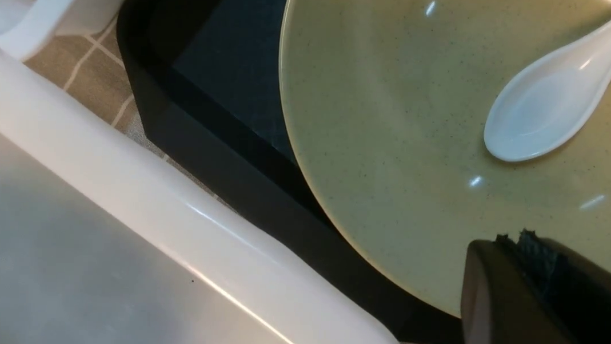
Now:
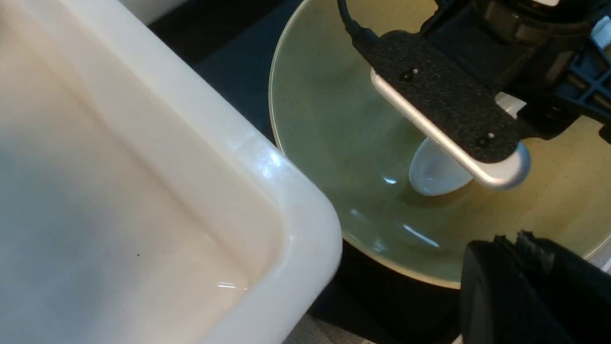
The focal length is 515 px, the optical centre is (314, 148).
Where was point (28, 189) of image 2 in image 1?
[62, 229]
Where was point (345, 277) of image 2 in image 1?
hidden
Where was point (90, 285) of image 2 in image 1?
[154, 320]
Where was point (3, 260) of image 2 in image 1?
[63, 307]
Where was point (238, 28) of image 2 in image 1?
out of view
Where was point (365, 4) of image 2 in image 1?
out of view
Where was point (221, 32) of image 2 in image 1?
out of view
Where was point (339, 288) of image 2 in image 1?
hidden
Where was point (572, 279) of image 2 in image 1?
on the gripper
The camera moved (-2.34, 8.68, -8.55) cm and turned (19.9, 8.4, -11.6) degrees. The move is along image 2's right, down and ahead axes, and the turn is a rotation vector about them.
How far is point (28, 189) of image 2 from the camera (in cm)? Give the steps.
In image 1: (62, 229)
Lens distortion: small
Corrected for the turn = (62, 229) rotated by (-19.9, -8.4, 11.6) degrees = (-111, 373)
Disparity in y = 373 - 189 = 184 px
Pixels from centre = 373 - 148 = 225 px
Depth = (focal length × move down - pixels from centre × move ahead) / disparity = (515 × 8.68 - 225 × (-8.55)) / 184 = (4470.2 - (-1923.75)) / 184 = 6393.95 / 184 = 34.7 cm
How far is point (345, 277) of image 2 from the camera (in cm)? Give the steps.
In image 1: hidden, so can't triangulate
Estimated depth ≈ 33.6 cm
